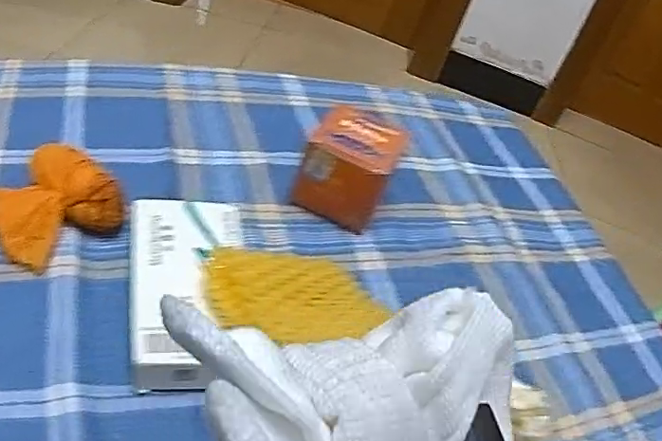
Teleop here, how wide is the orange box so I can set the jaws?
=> 0.04 m
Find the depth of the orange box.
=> 0.29 m
